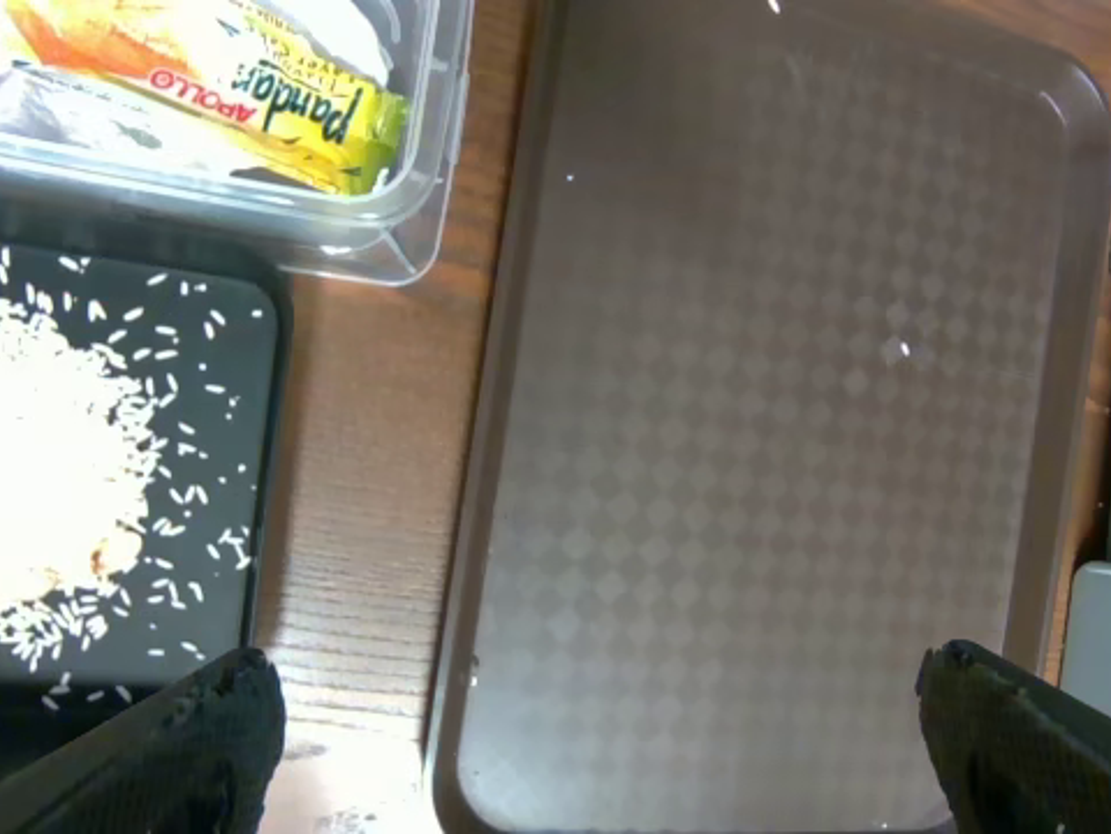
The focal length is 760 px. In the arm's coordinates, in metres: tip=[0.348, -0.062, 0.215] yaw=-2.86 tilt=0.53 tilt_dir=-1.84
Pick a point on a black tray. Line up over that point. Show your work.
Black tray: pixel (230, 626)
Where the gripper would land: (437, 492)
Error right in the image ≈ -0.079 m
Error up in the image ≈ -0.050 m
Image right, in the arm's axes = (cos(yaw), sin(yaw)) = (cos(-2.86), sin(-2.86)) = (-0.961, -0.278)
Image up, in the arm's axes = (-sin(yaw), cos(yaw)) = (0.278, -0.961)
Move = error right · image right + error up · image up = -0.079 · (-0.961, -0.278) + (-0.050) · (0.278, -0.961) = (0.062, 0.070) m
New position = tip + move = (0.348, -0.062) + (0.062, 0.070) = (0.410, 0.008) m
Distance to move = √(0.062² + 0.070²) = 0.094 m
Lined up before the move (within 0.02 m)? 0.094 ≥ 0.02, so no
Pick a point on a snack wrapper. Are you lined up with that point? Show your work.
Snack wrapper: pixel (197, 68)
Where the gripper would land: (437, 492)
Error right in the image ≈ -0.085 m
Error up in the image ≈ 0.150 m
Image right, in the arm's axes = (cos(yaw), sin(yaw)) = (cos(-2.86), sin(-2.86)) = (-0.961, -0.278)
Image up, in the arm's axes = (-sin(yaw), cos(yaw)) = (0.278, -0.961)
Move = error right · image right + error up · image up = -0.085 · (-0.961, -0.278) + 0.150 · (0.278, -0.961) = (0.123, -0.121) m
New position = tip + move = (0.348, -0.062) + (0.123, -0.121) = (0.471, -0.183) m
Distance to move = √(0.123² + (-0.121)²) = 0.173 m
Lined up (within 0.02 m)? 0.173 ≥ 0.02, so no
